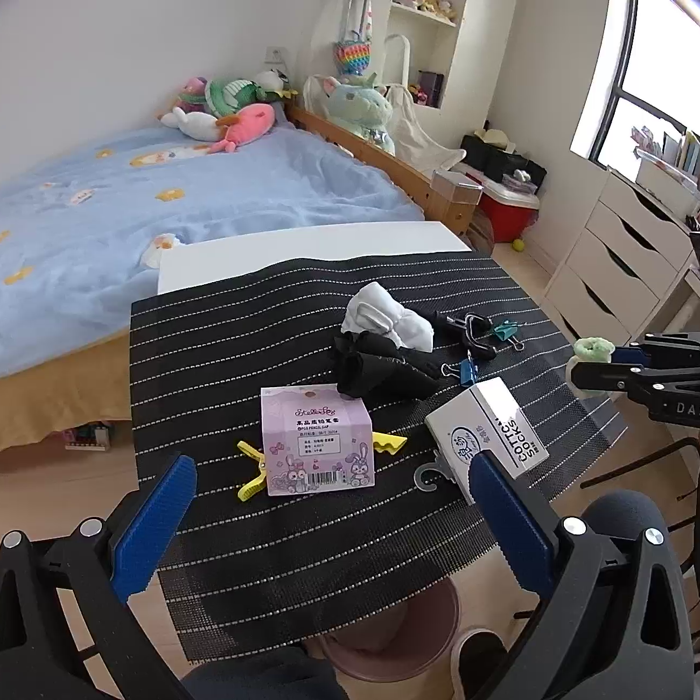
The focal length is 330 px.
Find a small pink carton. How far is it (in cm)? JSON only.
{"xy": [317, 439], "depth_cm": 18.4}
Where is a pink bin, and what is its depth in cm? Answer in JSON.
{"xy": [383, 630], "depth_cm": 45.0}
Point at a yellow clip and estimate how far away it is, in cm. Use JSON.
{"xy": [253, 490], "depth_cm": 18.2}
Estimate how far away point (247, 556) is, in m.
0.16
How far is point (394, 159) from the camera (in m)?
0.57
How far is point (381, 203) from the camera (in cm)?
50.9
